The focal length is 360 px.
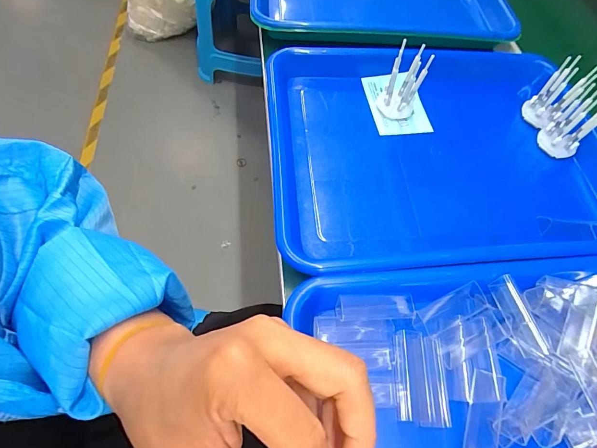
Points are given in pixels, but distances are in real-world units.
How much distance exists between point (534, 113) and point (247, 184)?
1035mm

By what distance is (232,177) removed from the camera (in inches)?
51.27

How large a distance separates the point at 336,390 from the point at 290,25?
0.369m

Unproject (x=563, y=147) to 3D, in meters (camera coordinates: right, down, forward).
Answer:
(0.269, -0.077, 0.339)

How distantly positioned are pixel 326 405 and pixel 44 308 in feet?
0.543

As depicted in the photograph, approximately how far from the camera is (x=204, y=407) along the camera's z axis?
14.5 cm

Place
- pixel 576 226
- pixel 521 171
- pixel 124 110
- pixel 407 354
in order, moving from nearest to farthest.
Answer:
pixel 407 354 → pixel 576 226 → pixel 521 171 → pixel 124 110

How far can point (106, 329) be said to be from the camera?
0.207 metres

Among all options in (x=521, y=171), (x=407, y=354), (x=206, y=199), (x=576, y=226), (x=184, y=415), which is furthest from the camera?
(x=206, y=199)

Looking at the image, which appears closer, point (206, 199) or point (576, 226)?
point (576, 226)

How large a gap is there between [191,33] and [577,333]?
1.728 m

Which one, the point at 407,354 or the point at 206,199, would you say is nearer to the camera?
the point at 407,354

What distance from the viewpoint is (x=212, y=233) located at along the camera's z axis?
1.260 m

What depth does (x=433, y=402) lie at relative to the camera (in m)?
0.241

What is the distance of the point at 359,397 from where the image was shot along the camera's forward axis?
0.497 ft

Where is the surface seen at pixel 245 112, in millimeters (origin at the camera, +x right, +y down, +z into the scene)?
(-230, -495, 1563)

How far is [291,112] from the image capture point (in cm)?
36.3

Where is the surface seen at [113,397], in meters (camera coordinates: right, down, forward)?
(-0.088, 0.082, 0.185)

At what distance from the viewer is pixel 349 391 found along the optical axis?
0.499 ft

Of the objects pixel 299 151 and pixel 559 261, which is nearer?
pixel 559 261

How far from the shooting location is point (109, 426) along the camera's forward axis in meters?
0.282

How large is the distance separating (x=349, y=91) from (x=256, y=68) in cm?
108.6

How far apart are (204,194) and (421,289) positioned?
1073 millimetres
